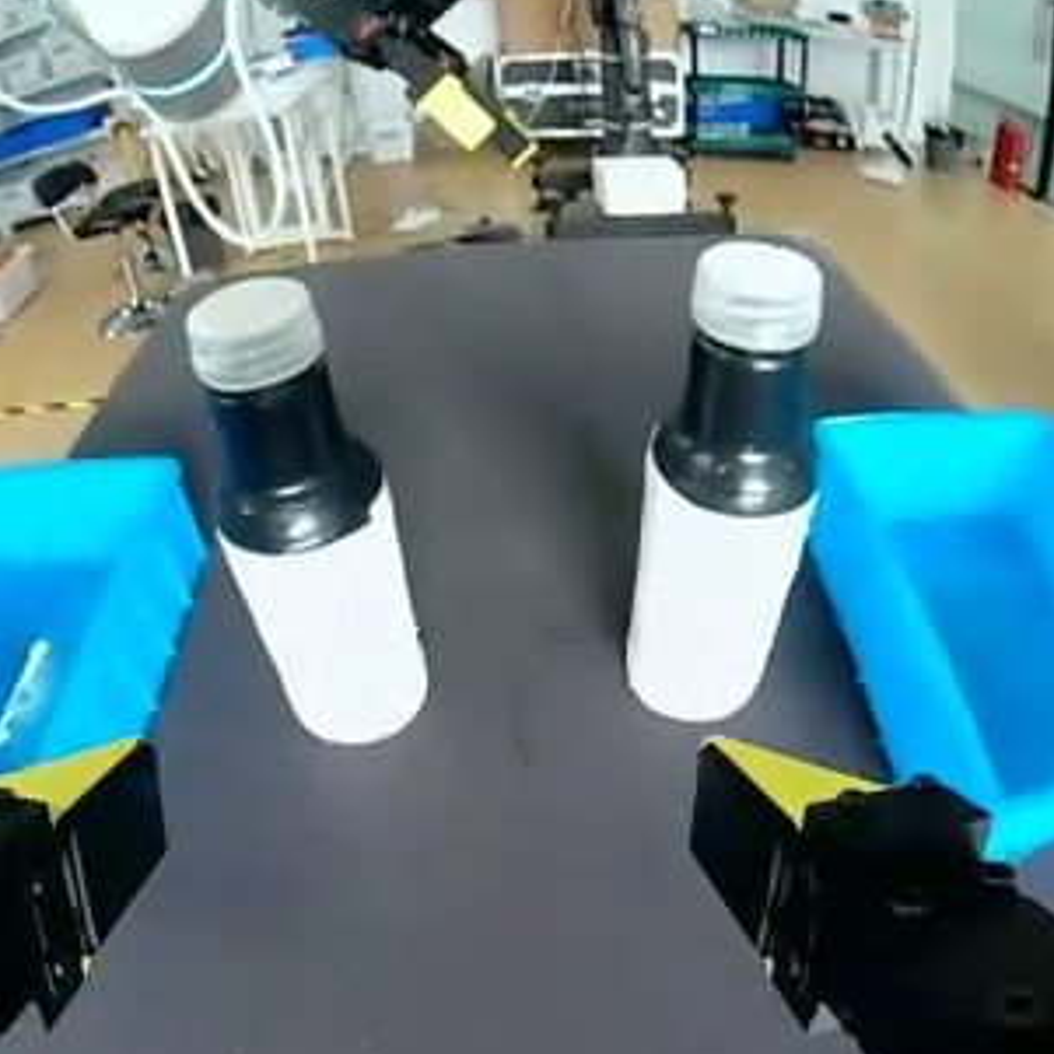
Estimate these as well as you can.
**Question:** To drag the bottle seen at [302, 505] away from the cap seen at [754, 302], should I pull it rightward in the picture?
A) no B) yes
**Answer:** A

**Question:** Say the cap seen at [754, 302] is blown leftward. Does it drift toward the middle or the edge of the image?
A) the middle B) the edge
**Answer:** A

